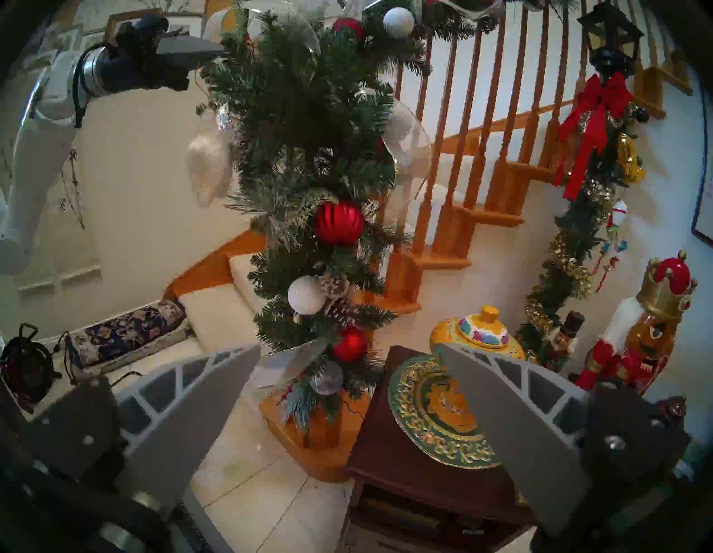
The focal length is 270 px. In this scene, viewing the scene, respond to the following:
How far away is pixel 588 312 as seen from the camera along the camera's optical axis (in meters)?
0.924

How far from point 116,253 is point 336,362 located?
146.5 centimetres

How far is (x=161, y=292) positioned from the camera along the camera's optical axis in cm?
159.3

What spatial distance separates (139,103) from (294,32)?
1.291 m

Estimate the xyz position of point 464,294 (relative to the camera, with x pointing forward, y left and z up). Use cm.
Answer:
(108.2, -46.0, -8.2)

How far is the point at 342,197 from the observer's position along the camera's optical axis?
40.0cm

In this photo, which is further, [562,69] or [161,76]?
[562,69]

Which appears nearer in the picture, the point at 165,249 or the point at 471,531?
the point at 471,531

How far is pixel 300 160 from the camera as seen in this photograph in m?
0.387

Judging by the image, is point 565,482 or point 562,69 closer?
point 565,482

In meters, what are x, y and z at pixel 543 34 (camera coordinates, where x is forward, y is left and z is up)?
(0.739, -0.697, 0.870)

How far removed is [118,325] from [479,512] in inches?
70.88

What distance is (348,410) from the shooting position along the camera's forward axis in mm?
999

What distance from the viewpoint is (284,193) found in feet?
1.183

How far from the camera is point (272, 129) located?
34.9cm

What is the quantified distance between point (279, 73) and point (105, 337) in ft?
5.352

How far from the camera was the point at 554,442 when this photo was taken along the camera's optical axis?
5.4 cm
